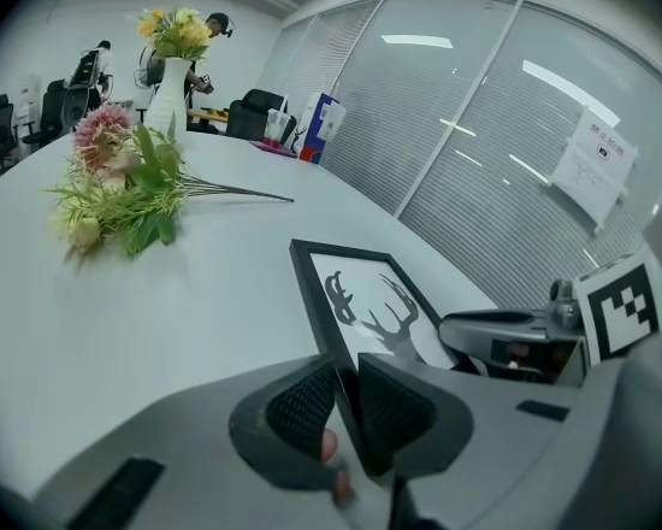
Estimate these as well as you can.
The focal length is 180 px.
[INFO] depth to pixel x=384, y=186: 100.8 centimeters
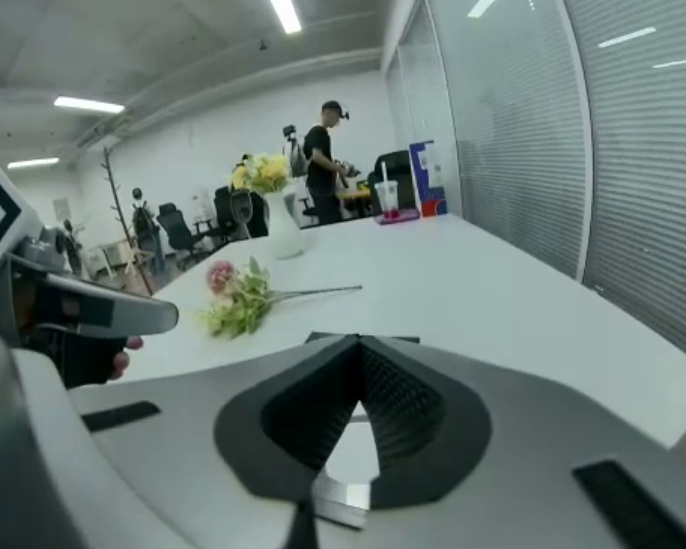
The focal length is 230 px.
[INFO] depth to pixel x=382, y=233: 73.0 centimeters
